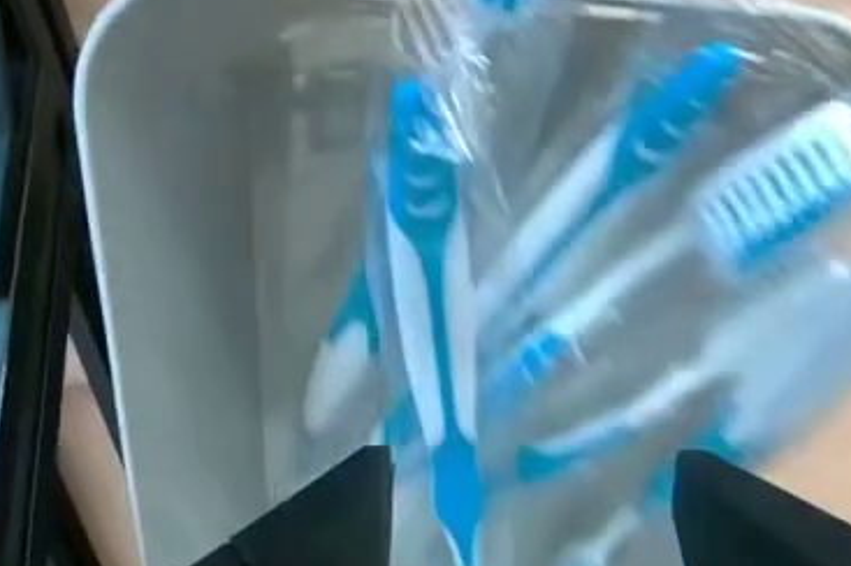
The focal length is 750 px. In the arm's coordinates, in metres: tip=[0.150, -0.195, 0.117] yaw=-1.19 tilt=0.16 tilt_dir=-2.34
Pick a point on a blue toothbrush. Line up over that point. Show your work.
Blue toothbrush: at (425, 237)
Spot straight below the gripper: (503, 350)
Error right in the picture ≈ -0.014 m
Error up in the picture ≈ 0.024 m
Picture right, in the arm's axes = (cos(yaw), sin(yaw)) = (cos(-1.19), sin(-1.19)) = (0.372, -0.928)
Picture up, in the arm's axes = (-sin(yaw), cos(yaw)) = (0.928, 0.372)
Move = error right × picture right + error up × picture up = -0.014 × (0.372, -0.928) + 0.024 × (0.928, 0.372) = (0.017, 0.022) m
New position = tip + move = (0.150, -0.195) + (0.017, 0.022) = (0.167, -0.173) m
Length of the move = √(0.017² + 0.022²) = 0.028 m
Lined up to begin with (within 0.02 m)? 0.028 ≥ 0.02, so no
